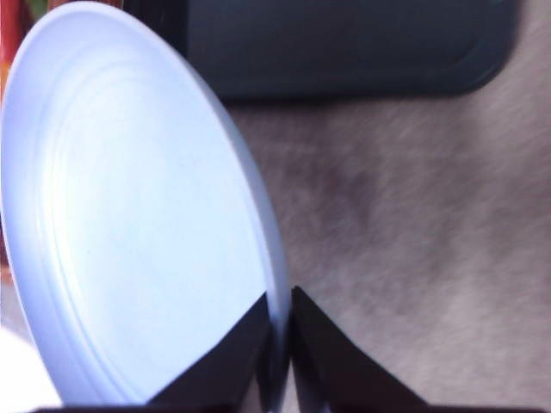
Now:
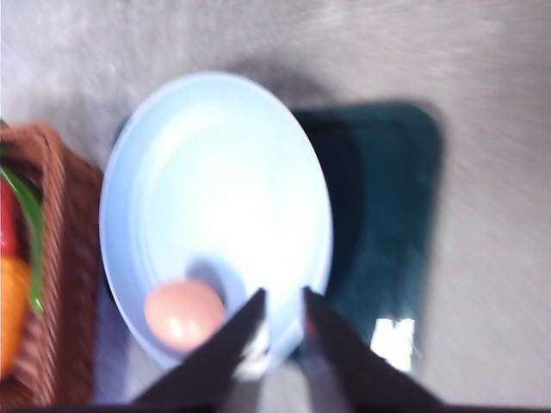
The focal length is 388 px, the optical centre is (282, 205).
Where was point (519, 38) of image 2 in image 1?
out of view
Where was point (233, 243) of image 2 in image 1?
out of view
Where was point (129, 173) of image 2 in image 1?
out of view
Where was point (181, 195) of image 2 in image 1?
out of view
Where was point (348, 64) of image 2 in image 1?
out of view
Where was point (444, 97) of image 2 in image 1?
out of view
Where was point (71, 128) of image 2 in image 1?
out of view
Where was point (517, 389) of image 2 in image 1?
out of view
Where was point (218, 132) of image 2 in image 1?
out of view
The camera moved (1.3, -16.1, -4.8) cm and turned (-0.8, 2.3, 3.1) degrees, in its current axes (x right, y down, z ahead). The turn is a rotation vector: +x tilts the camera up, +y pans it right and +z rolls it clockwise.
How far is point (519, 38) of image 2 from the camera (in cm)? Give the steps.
Match in image 1: out of view, so can't triangulate
Estimated depth ≈ 18.6 cm
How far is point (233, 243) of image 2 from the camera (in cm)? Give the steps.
Match in image 1: out of view, so can't triangulate
Estimated depth ≈ 26.9 cm
